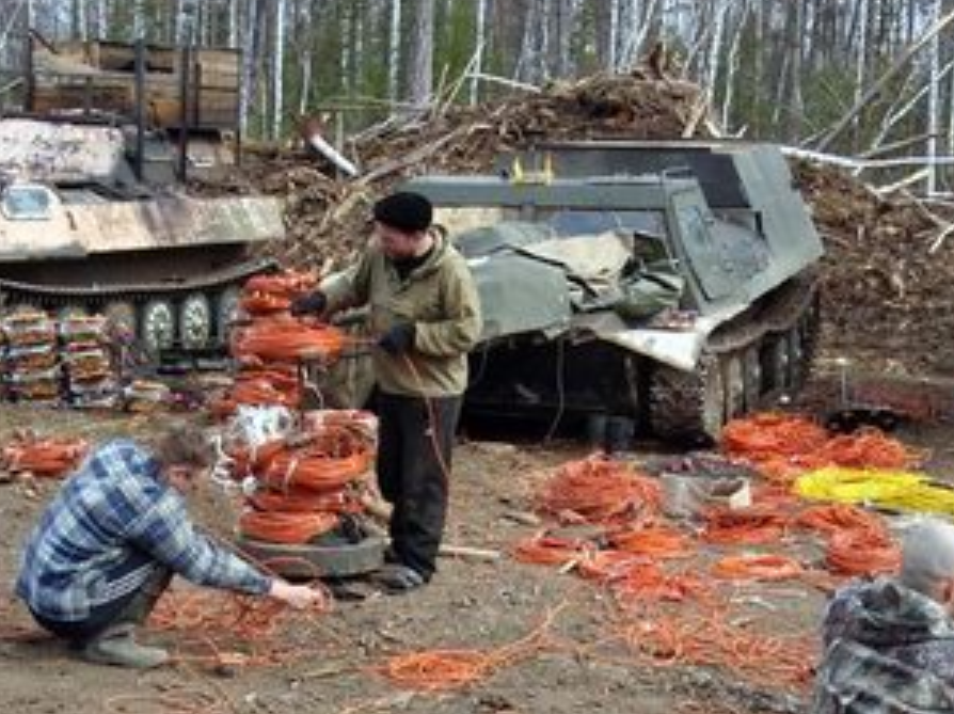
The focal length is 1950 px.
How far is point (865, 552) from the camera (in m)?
9.629
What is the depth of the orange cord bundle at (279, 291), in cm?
982.0
